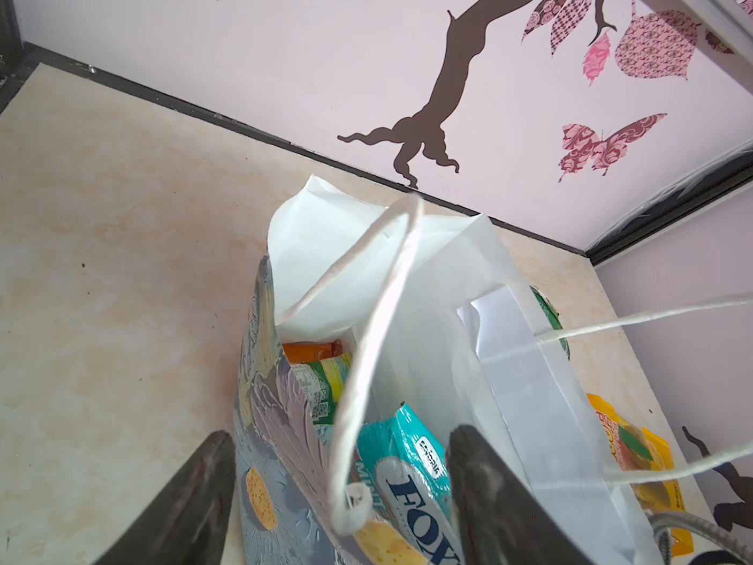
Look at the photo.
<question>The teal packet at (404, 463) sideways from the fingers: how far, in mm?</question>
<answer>42 millimetres right, approximately.</answer>
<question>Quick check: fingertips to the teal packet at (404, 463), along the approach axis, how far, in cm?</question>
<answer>It's 8 centimetres.</answer>
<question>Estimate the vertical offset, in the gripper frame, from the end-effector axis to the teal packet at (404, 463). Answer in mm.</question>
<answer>It's 127 millimetres down.</answer>
